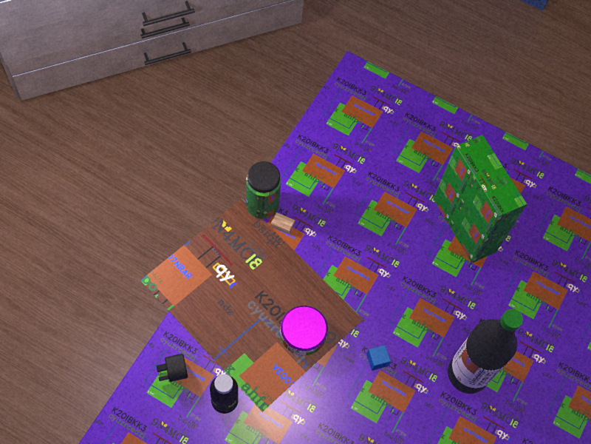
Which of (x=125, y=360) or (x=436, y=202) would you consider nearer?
(x=436, y=202)

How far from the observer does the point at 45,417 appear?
7.411 ft

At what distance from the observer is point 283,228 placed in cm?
174.8

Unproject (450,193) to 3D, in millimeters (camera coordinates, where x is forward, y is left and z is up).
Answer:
(1724, -288, 53)

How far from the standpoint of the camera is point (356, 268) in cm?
174.1

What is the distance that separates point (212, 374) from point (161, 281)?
0.201 metres

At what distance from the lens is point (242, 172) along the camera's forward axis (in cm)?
257.2

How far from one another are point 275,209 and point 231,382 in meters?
0.376

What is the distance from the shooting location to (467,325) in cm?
170.5

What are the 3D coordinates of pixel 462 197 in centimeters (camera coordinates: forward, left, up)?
(167.8, -30.3, 4.5)

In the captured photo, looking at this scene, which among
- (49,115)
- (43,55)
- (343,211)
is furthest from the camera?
(49,115)

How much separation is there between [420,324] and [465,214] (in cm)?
21.7

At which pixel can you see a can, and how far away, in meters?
[303,330], 1.646 meters

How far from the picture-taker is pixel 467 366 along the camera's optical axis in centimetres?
155.0

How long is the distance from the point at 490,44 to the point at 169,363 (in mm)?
1641

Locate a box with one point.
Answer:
(478, 198)

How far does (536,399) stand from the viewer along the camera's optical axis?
165.3 cm

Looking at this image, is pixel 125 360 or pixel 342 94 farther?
pixel 125 360

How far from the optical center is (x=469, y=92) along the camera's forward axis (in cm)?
272.4
